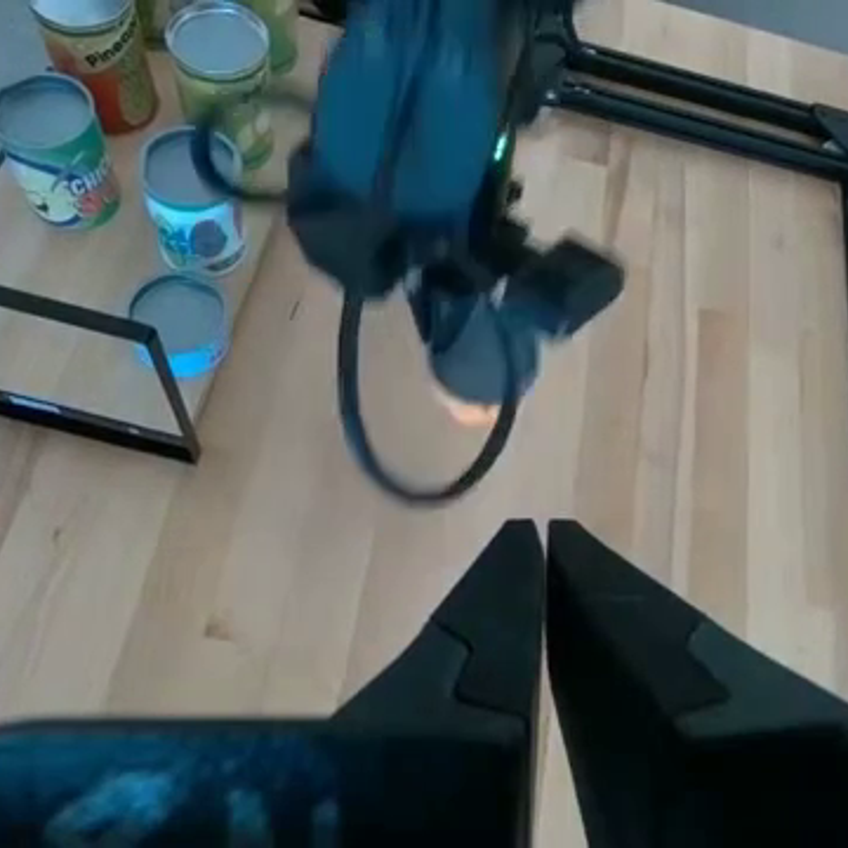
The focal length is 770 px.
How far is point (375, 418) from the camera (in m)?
0.577
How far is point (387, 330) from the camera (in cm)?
60.8
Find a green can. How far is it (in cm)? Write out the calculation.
Position in the image: (215, 34)
Endpoints: (181, 89), (263, 87)
Apparent size = sqrt((263 - 181)**2 + (89 - 87)**2) = 82 px
Actual size ~ 5.4 cm
Depth = focal length * actual size / apparent size = 770 * 5.4 / 82 = 50.7 cm
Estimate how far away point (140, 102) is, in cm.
57.1
